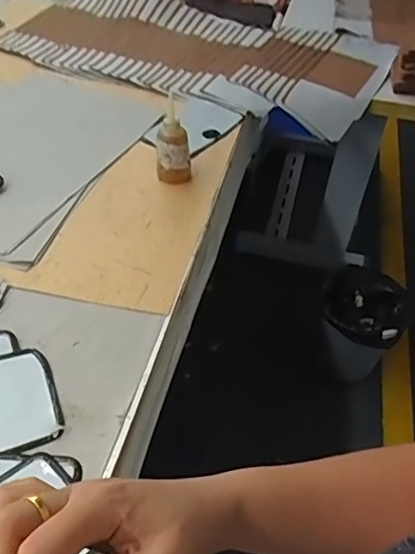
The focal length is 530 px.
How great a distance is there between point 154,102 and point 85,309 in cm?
63.3

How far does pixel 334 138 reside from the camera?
1.309 m

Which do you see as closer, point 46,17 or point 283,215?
point 46,17

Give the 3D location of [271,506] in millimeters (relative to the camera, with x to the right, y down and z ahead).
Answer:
(35, 126, 281)

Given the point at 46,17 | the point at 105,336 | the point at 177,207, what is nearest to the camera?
the point at 105,336

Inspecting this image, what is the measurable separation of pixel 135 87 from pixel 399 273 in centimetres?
117.3

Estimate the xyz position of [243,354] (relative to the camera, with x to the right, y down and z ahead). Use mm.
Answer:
(115, 248, 1686)

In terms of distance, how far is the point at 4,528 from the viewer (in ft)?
0.696

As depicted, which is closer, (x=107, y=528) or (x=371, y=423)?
(x=107, y=528)

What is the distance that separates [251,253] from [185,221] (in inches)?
38.79

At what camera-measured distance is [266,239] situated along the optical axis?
6.260ft

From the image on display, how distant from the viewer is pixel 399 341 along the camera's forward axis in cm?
154.4

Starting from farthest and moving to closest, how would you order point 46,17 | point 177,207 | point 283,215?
point 283,215
point 46,17
point 177,207

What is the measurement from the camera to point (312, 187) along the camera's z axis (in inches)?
66.93

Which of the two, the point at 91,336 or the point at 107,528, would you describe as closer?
the point at 107,528

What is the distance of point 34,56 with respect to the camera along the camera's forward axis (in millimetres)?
1312

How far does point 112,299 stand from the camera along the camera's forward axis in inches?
31.99

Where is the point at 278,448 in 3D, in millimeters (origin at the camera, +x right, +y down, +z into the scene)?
(211, 510, 1543)

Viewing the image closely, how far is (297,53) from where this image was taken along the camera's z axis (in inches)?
55.04

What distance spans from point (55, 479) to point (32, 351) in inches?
7.95

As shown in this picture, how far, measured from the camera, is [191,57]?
1.382m

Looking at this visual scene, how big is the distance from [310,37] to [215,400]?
1.040 m

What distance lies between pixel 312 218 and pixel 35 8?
99.0cm
